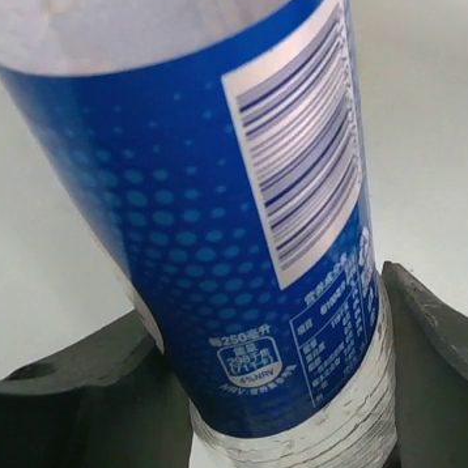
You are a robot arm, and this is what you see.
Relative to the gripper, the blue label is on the left.
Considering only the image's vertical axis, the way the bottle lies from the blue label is up.
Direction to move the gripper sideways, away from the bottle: right.
